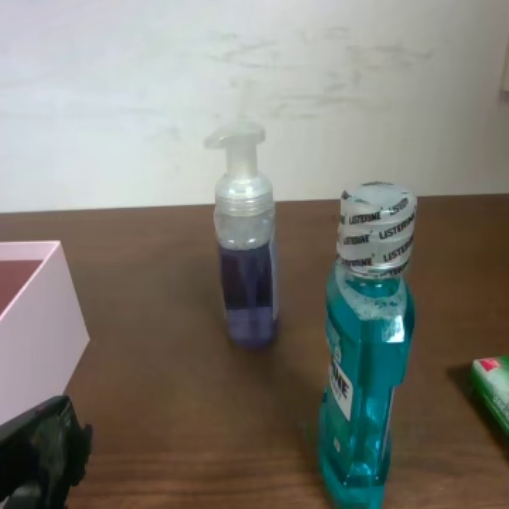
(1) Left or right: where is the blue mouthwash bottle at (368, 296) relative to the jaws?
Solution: Right.
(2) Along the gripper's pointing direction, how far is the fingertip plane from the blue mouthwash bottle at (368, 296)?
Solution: Approximately 9.4 centimeters.
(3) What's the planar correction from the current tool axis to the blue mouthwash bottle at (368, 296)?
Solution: Right: 2.9 centimeters / down: 2.4 centimeters.
